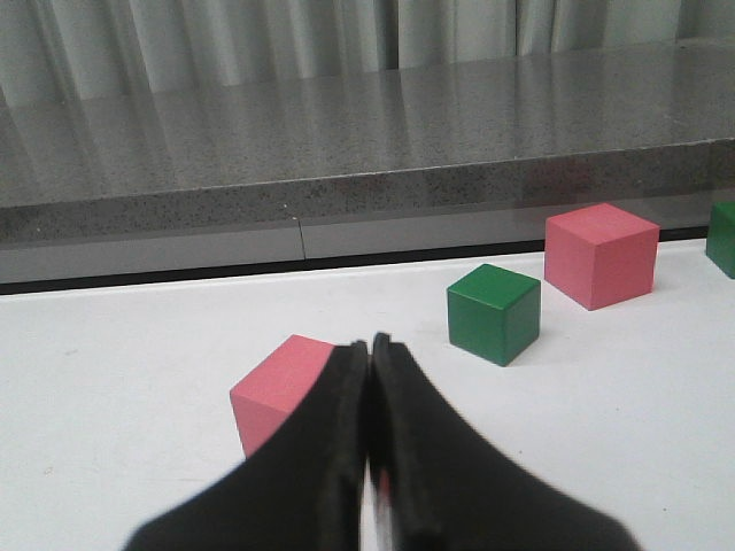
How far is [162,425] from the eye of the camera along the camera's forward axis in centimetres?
38.6

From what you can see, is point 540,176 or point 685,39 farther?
point 685,39

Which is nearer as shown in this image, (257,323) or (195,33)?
(257,323)

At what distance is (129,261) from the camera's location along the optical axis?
570 mm

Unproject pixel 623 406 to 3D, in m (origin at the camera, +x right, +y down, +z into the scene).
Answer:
(0.160, 0.098, 0.356)

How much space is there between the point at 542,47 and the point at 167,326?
34.48 inches

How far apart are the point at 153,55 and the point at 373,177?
74.5cm

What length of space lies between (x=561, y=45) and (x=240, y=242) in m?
0.790

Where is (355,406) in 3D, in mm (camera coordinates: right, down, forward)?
(-2, 26, 93)

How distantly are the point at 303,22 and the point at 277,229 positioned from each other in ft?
2.124

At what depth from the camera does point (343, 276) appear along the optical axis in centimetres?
54.6

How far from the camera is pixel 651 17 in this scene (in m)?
1.048

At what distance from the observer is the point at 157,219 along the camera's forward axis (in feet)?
1.775

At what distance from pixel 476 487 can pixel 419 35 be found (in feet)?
3.513

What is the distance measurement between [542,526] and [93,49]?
1.223 metres

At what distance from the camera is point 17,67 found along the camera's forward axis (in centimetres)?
108.5

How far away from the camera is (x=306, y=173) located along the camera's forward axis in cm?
53.3

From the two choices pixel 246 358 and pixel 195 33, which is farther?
pixel 195 33

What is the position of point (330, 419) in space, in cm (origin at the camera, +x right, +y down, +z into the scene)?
(-0.6, 2.6, 8.7)

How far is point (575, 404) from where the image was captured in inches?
14.28

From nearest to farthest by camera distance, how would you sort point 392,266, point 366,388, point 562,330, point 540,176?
1. point 366,388
2. point 562,330
3. point 540,176
4. point 392,266

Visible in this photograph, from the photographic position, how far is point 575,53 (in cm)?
101.7

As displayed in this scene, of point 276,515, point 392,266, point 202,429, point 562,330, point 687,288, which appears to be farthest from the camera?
point 392,266
